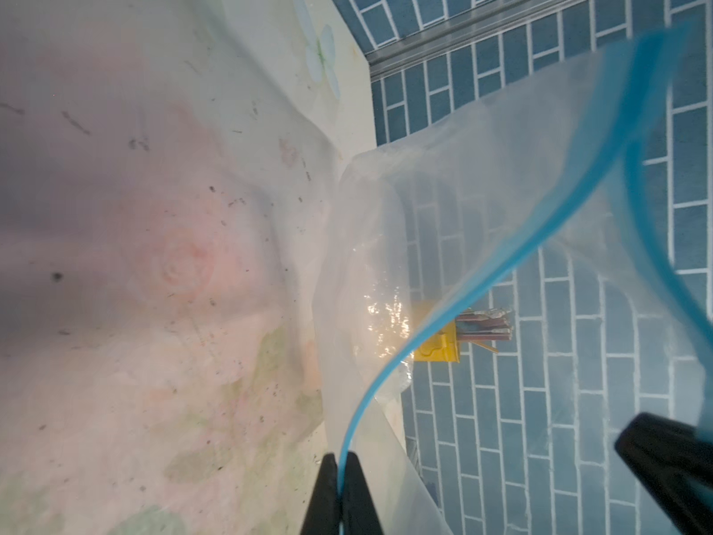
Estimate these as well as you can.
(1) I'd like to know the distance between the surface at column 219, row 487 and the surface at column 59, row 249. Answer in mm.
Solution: About 143 mm, straight-line.
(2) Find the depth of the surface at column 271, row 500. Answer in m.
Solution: 0.204 m from the camera.
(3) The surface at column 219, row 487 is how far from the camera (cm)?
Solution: Somewhere near 16.4 cm.
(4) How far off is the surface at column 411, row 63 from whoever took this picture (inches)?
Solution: I'd estimate 23.5 in.
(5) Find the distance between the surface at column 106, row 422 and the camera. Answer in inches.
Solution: 4.6 in from the camera.
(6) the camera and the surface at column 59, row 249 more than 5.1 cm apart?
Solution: yes
